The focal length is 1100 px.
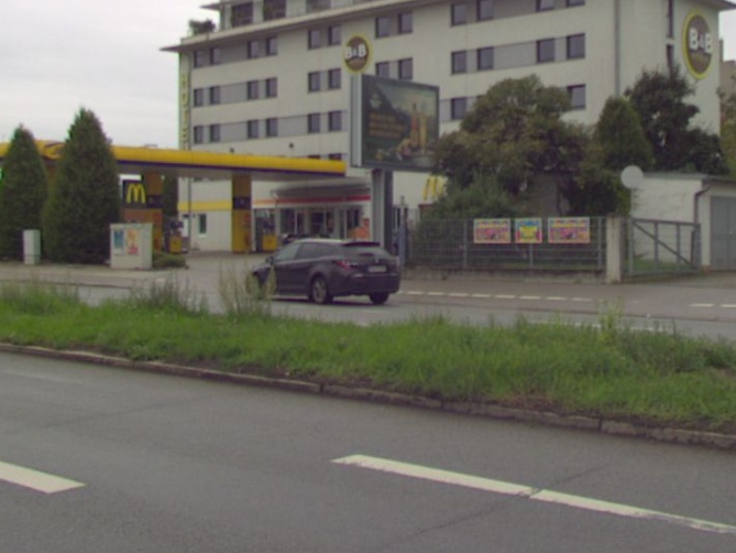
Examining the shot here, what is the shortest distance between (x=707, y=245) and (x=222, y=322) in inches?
889

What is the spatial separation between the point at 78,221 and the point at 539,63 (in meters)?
28.4

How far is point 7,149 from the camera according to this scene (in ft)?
174

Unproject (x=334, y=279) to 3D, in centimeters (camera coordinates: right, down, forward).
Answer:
(-71, 5, 2397)

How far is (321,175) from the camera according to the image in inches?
2579

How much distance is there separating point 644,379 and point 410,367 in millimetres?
1919

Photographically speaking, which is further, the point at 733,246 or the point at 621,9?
the point at 621,9

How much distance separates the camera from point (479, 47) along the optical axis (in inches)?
2477

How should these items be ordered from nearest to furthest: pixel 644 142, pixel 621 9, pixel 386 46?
pixel 644 142
pixel 621 9
pixel 386 46

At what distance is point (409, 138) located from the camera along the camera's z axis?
3518 cm

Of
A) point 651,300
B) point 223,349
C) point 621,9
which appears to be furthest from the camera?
point 621,9

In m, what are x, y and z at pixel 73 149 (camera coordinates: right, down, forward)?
(-11.96, -5.05, 44.63)

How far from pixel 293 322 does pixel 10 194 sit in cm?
3786

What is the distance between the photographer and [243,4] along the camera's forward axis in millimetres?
78356

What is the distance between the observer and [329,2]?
72775mm

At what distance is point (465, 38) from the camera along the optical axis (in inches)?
2503

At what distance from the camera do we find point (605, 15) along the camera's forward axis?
57.3 m

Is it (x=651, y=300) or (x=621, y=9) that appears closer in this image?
(x=651, y=300)

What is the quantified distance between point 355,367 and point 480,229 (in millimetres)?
20825

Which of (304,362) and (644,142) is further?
(644,142)

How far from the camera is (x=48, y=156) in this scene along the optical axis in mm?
51890

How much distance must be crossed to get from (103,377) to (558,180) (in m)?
26.1

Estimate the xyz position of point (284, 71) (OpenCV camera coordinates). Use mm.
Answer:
(-5656, -13637, 74210)
